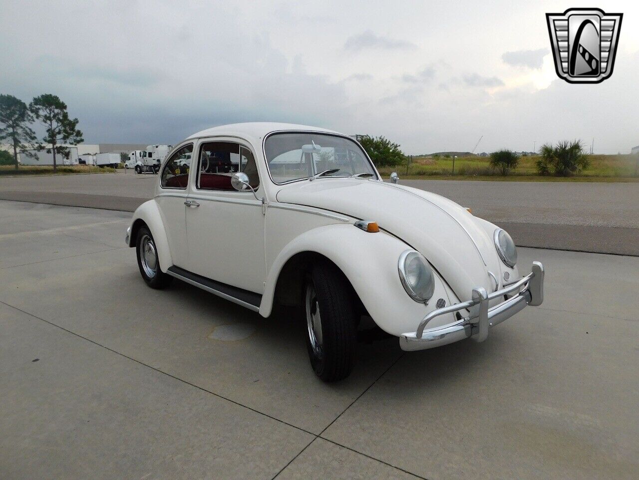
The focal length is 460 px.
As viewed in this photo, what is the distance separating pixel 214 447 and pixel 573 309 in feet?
11.4

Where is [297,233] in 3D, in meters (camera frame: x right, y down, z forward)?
(-0.16, -0.04, 3.23)

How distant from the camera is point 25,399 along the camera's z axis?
2867 mm

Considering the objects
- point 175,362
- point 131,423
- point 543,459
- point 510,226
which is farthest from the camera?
point 510,226

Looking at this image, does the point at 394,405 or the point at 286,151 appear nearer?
the point at 394,405

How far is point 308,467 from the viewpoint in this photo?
86.1 inches

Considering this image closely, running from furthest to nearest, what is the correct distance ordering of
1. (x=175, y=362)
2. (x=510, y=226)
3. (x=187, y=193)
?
1. (x=510, y=226)
2. (x=187, y=193)
3. (x=175, y=362)

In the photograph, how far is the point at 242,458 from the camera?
2.26 m

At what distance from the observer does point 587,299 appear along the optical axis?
4.50m

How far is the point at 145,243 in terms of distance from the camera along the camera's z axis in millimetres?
5270

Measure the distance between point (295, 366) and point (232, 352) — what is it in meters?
0.56

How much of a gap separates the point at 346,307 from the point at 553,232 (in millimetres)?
6597

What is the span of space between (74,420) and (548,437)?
8.58ft

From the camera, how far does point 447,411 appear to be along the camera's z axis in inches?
104

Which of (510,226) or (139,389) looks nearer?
(139,389)

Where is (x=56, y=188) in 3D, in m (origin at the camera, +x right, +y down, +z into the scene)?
(-13.79, -2.71, 23.84)

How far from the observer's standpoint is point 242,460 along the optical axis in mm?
2240

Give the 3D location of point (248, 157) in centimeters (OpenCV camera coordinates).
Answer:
(-60, -69, 382)

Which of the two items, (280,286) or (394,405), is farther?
(280,286)

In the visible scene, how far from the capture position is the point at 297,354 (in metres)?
3.46

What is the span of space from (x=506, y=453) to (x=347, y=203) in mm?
1713

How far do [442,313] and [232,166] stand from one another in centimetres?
233

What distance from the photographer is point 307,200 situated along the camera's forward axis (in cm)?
326
